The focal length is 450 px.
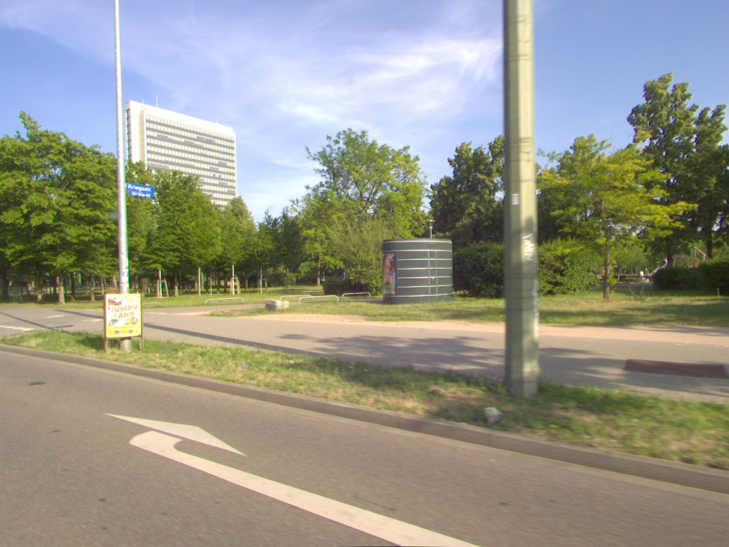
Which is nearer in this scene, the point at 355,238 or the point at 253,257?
the point at 355,238

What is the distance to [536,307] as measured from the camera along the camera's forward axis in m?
5.26

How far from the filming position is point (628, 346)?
7.90m

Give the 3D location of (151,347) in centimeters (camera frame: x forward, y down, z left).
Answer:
(956, 149, 442)

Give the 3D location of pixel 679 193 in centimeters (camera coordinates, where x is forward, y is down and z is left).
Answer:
(2875, -514, -2104)

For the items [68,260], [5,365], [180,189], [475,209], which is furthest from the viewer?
[475,209]

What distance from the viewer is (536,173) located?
17.6 feet

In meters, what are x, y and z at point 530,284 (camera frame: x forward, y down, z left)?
(5.24, 0.13, -1.99)

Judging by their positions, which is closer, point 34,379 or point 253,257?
point 34,379

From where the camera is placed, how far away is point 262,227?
128ft

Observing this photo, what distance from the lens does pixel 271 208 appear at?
128 feet

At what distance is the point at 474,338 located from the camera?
30.8ft

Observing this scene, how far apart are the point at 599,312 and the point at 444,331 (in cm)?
662

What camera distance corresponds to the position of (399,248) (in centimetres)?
1874

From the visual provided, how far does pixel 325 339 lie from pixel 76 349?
5037mm

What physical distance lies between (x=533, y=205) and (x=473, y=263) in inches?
672

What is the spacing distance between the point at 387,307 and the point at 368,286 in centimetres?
1246

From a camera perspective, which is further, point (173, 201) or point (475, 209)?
point (475, 209)

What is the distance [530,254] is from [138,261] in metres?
33.5

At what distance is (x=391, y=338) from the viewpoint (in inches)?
385

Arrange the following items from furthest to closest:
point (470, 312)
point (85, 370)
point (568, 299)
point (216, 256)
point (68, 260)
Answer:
point (216, 256) > point (68, 260) > point (568, 299) > point (470, 312) > point (85, 370)

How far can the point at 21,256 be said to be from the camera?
26.3m

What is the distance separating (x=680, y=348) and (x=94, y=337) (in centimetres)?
1271
